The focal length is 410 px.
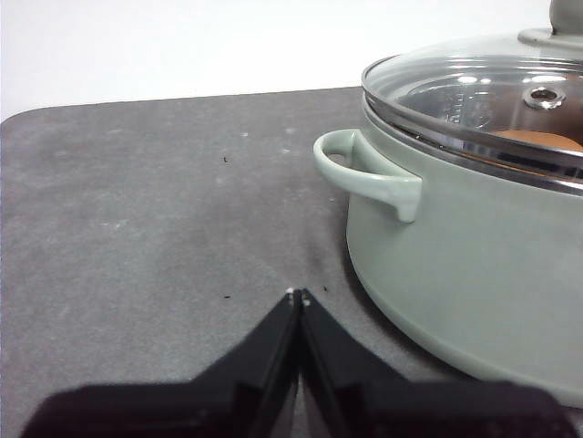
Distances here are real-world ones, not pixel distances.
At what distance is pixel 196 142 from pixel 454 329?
0.433 meters

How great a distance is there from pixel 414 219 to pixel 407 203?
1.1 centimetres

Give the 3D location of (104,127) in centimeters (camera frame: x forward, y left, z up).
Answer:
(61.2, 28.5, 13.6)

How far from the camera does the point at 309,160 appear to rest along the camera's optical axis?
19.74 inches

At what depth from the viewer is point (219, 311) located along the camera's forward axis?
0.289 m

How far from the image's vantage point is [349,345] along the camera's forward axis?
0.304 feet

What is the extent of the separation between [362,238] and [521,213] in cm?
11.1

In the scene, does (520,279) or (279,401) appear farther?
(520,279)

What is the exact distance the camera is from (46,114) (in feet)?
2.189

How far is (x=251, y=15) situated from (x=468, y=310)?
628mm

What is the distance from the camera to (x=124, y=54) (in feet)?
2.223

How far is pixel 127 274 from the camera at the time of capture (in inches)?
12.83

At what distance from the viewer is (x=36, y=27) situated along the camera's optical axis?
2.094ft

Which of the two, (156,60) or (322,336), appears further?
(156,60)

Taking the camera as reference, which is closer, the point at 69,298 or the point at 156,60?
the point at 69,298

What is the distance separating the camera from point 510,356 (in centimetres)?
20.0

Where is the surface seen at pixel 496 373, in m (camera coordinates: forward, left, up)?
(0.209, -0.099, -0.077)

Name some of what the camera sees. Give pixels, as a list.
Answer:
- potato (539, 139)
